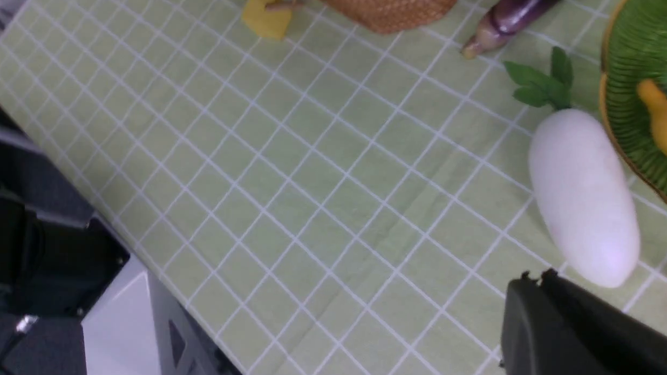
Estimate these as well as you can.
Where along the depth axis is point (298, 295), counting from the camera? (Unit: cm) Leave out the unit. 44.3
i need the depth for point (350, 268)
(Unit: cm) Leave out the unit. 43.0
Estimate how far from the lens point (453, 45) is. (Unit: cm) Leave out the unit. 45.7
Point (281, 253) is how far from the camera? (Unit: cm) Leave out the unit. 46.3
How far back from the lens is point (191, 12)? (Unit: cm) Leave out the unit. 61.9
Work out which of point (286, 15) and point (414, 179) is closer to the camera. point (414, 179)
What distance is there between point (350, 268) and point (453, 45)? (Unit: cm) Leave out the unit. 22.8
